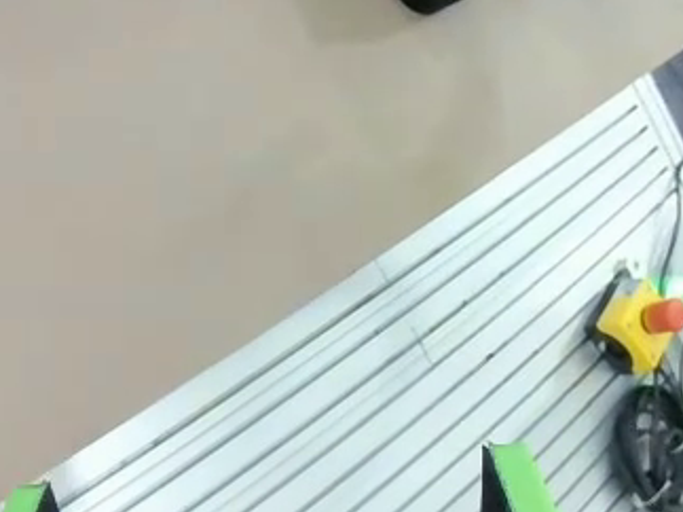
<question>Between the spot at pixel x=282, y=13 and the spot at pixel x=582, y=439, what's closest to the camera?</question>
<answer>the spot at pixel x=282, y=13</answer>
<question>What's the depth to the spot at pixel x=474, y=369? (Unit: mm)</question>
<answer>751 mm</answer>
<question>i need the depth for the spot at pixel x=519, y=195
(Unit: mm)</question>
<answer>814 mm</answer>
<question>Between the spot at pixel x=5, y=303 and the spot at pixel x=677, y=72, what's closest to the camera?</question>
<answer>the spot at pixel x=5, y=303</answer>
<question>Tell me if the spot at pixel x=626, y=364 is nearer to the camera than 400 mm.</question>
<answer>no</answer>
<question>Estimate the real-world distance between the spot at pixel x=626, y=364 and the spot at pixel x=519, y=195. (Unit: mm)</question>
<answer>231 mm</answer>
